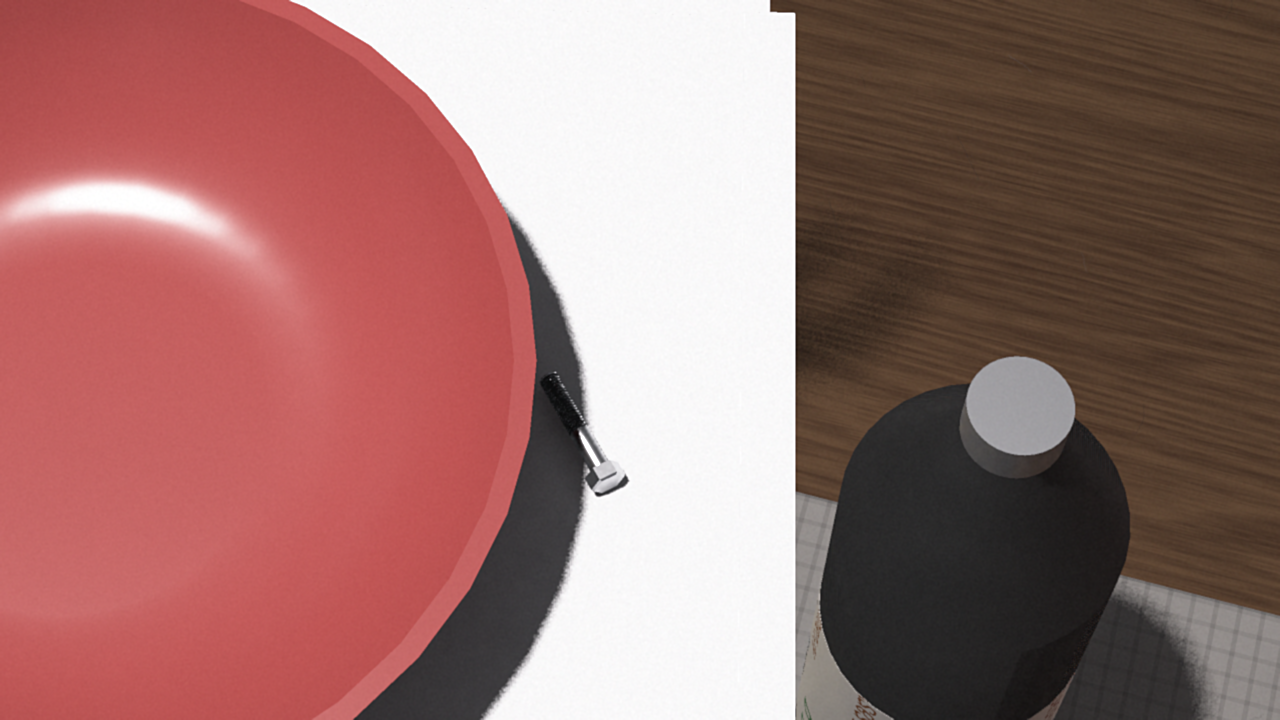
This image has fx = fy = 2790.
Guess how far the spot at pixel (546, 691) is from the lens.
381 mm.

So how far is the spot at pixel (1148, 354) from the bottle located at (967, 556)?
1364 mm.

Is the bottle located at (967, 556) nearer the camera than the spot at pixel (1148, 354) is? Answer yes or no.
Yes.

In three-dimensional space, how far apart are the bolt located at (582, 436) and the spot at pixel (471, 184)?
39 mm.

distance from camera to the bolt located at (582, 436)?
394 mm.

